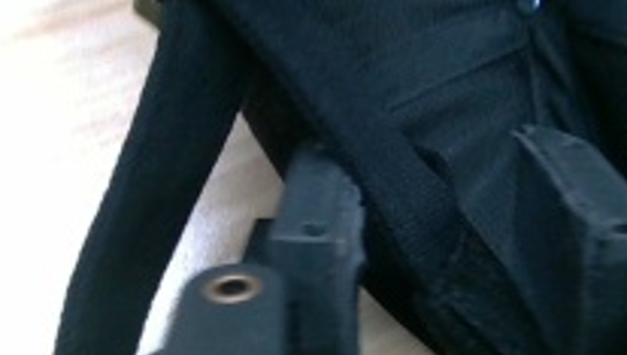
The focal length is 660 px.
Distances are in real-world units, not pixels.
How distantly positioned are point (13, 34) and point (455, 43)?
0.098 meters

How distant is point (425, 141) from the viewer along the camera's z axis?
0.126m

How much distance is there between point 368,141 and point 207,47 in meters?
0.027

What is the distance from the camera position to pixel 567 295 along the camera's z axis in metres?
0.076

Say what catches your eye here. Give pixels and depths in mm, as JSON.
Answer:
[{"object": "button", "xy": [531, 4], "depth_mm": 137}]

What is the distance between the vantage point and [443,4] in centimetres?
13.9

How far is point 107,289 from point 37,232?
43 millimetres

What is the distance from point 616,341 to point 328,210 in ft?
0.118

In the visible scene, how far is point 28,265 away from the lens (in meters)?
0.133

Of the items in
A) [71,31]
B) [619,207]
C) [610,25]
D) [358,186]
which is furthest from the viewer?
[71,31]

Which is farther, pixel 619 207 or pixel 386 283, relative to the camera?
pixel 386 283

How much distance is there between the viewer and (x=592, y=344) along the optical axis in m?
0.073

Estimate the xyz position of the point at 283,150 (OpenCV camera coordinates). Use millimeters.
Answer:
(-5, -5, 114)

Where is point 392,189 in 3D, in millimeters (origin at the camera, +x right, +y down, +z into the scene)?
(12, 2, 96)

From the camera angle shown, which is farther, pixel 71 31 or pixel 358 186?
pixel 71 31

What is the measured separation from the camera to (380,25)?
136 mm

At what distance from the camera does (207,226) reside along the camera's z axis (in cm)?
13.1

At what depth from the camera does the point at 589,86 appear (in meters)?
0.128
